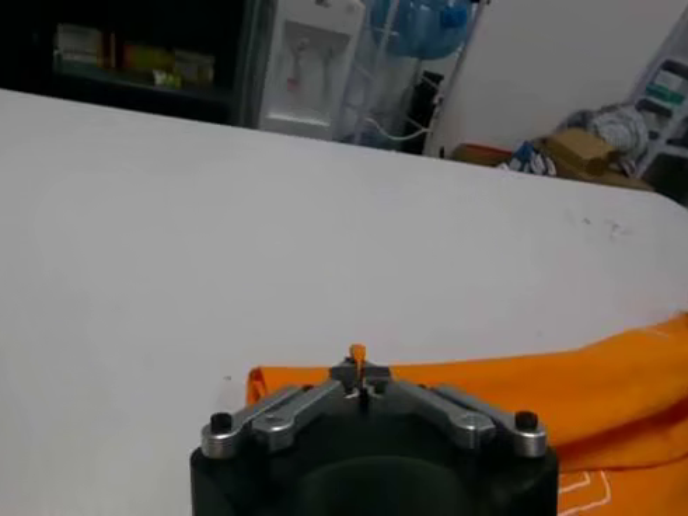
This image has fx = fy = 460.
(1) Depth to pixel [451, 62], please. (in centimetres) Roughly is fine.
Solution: about 210 centimetres
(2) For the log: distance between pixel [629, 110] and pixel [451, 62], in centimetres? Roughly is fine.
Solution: about 107 centimetres
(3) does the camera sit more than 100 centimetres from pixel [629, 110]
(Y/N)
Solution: Y
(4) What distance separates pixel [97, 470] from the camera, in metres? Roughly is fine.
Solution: about 0.22 metres
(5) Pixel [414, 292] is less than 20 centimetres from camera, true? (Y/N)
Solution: N
